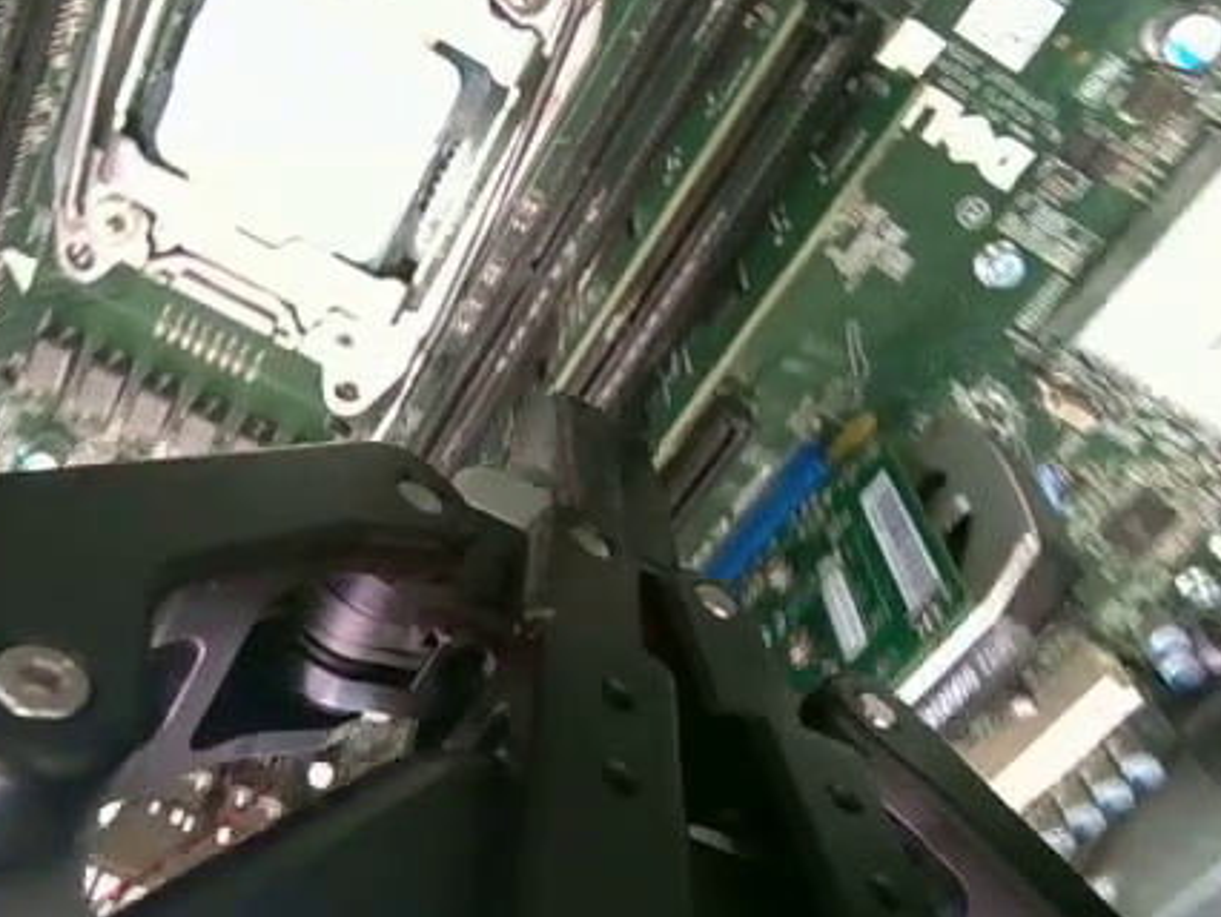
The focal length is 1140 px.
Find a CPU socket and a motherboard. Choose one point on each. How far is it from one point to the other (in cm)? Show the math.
CPU socket: pixel (333, 61), depth ≈ 18.8 cm
Motherboard: pixel (964, 190), depth ≈ 19.9 cm
Offset in the image plane ≈ 11.1 cm
Depth offset = 19.9 - 18.8 = 1.1 cm
Distance = √(offset in the image plane² + depth offset²) = √(11.1² + 1.1²) = 11.2 cm
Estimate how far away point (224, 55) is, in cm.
18.8
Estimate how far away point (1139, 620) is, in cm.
24.2
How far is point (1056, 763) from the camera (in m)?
0.246
